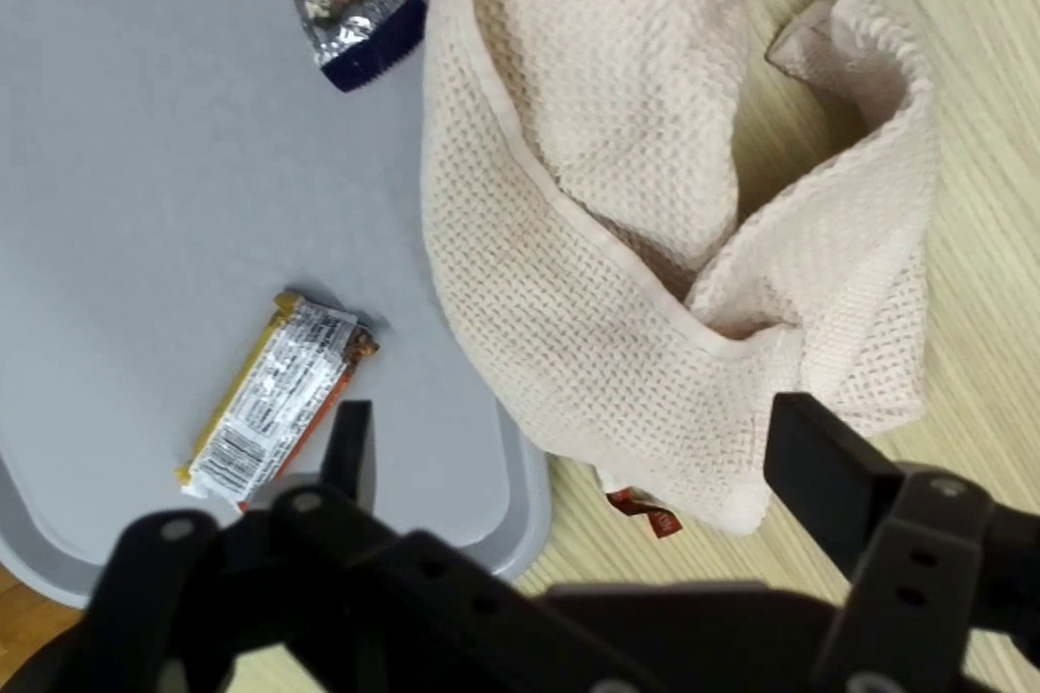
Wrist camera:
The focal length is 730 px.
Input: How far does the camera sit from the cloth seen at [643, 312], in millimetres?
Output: 263
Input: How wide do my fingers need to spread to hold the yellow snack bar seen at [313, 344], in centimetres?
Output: 4.1
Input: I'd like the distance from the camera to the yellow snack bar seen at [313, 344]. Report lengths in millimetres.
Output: 311
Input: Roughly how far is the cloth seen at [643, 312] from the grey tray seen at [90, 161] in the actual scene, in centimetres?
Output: 23.8
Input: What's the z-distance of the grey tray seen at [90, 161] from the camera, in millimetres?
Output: 315
